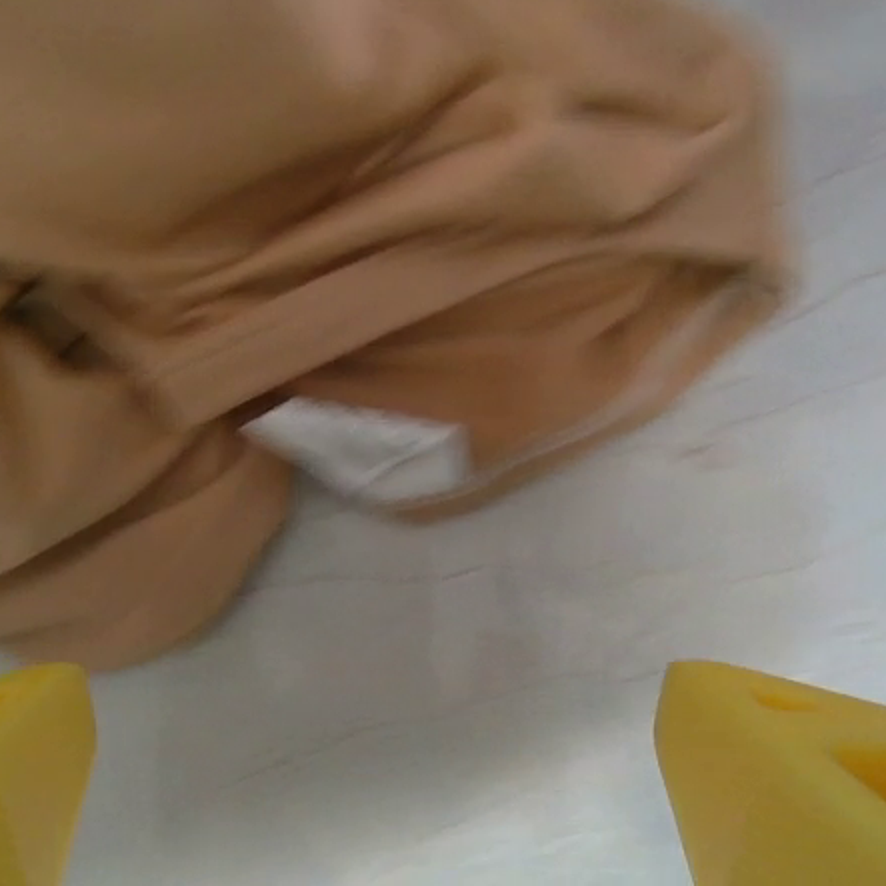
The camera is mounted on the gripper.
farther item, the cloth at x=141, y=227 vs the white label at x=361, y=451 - The white label
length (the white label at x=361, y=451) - 4.0 centimetres
